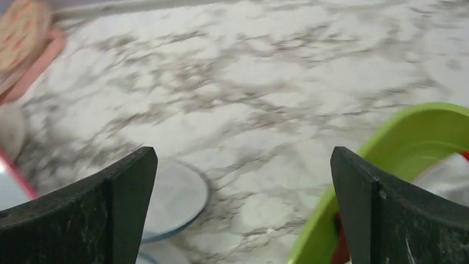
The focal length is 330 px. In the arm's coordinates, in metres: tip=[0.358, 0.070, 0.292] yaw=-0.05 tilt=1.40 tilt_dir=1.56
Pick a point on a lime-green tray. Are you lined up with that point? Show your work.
Lime-green tray: pixel (436, 130)
Going straight down, the gripper lands at: (302, 228)
Error right in the image: about 0.152 m
Error up in the image: about 0.099 m
Image right, in the arm's axes = (cos(yaw), sin(yaw)) = (cos(-0.05), sin(-0.05)) = (0.999, -0.050)
Image up, in the arm's axes = (-sin(yaw), cos(yaw)) = (0.050, 0.999)
Move = error right * image right + error up * image up = 0.152 * (0.999, -0.050) + 0.099 * (0.050, 0.999) = (0.157, 0.091) m
Target = tip + move = (0.358, 0.070) + (0.157, 0.091) = (0.515, 0.161) m
Length of the move = sqrt(0.157^2 + 0.091^2) = 0.181 m
Lined up (within 0.02 m)? 0.181 >= 0.02, so no
